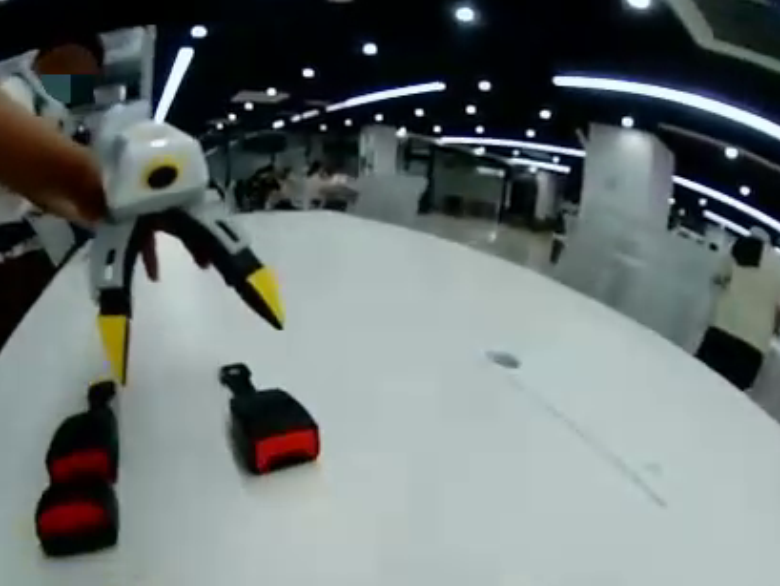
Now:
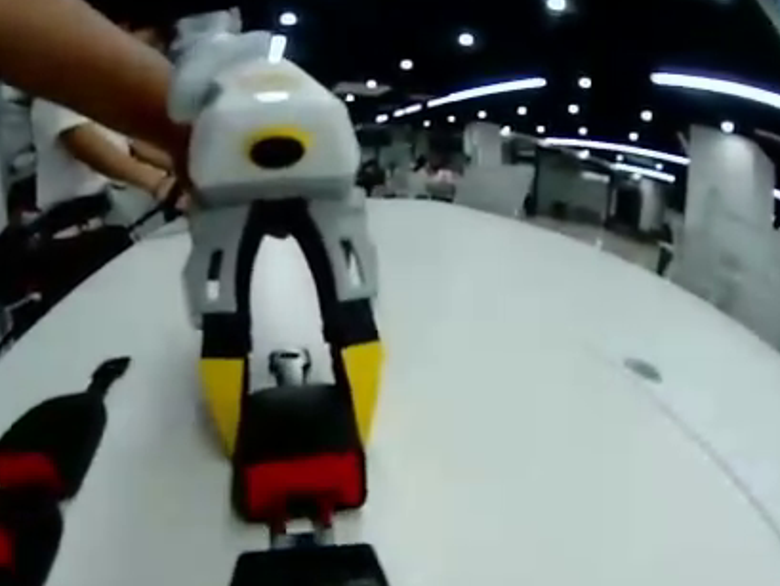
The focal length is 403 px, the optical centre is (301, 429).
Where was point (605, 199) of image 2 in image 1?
[500, 192]
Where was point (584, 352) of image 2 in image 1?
[457, 350]
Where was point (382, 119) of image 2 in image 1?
[279, 125]
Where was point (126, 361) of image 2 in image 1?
[112, 385]
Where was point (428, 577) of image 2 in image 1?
[360, 495]
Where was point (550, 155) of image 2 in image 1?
[445, 153]
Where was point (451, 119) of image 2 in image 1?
[347, 122]
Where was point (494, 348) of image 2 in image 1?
[387, 354]
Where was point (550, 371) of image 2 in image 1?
[428, 367]
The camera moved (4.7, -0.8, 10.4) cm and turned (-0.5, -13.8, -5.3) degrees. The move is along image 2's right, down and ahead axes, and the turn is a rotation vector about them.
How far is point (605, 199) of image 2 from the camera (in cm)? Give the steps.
Same point in image 1: (500, 192)
Lens distortion: too large to triangulate
Estimated depth ≈ 376.0 cm
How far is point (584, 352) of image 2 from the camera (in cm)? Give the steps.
Same point in image 1: (457, 350)
Lens distortion: too large to triangulate
Estimated depth ≈ 27.8 cm
